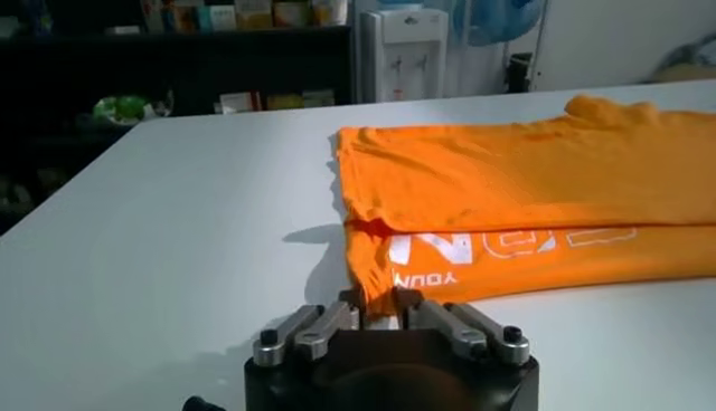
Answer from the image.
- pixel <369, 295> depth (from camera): 25.0 cm.
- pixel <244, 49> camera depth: 165.5 cm.
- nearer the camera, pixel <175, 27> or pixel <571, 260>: Pixel <571, 260>.
